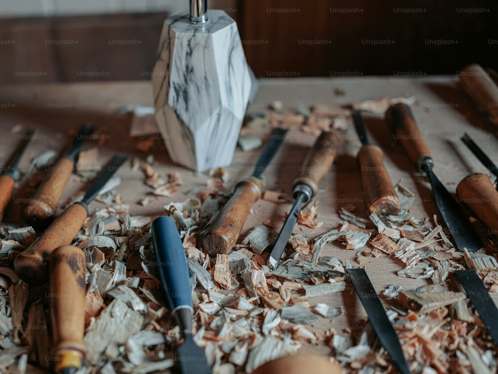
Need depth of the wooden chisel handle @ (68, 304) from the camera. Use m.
Approximately 0.46m.
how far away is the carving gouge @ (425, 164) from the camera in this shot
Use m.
Approximately 0.65m.
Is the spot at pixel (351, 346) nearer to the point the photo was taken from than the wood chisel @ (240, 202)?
Yes.
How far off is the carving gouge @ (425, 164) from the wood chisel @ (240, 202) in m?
Approximately 0.25m.
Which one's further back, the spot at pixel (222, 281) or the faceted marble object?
The faceted marble object.
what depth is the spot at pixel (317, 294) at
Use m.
Approximately 0.52m.
